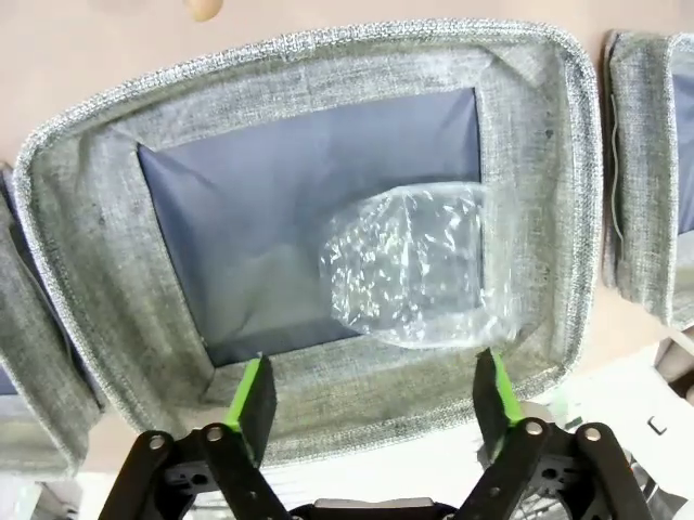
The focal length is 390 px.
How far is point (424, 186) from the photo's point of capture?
0.787ft

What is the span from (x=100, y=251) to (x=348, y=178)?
15.8 cm

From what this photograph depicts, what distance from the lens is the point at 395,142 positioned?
22.6cm

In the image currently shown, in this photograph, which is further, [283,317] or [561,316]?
[283,317]

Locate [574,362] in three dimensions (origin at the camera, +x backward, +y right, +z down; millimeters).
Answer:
(-223, 146, 62)

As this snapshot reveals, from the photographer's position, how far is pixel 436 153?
23.2cm

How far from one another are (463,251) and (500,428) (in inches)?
6.69

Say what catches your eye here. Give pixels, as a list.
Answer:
- clear plastic cup (416, 265)

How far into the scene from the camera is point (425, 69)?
205 millimetres

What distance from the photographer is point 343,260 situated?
0.252 meters

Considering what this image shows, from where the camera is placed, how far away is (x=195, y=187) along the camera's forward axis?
0.719ft

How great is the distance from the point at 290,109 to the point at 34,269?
20.6 centimetres

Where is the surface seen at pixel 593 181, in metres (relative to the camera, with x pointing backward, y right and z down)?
(-0.179, 0.130, -0.045)

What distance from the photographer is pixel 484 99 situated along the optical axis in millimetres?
217

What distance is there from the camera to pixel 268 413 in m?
0.131

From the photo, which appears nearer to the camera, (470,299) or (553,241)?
(553,241)

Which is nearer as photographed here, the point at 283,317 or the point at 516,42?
the point at 516,42

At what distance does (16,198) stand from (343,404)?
232 millimetres
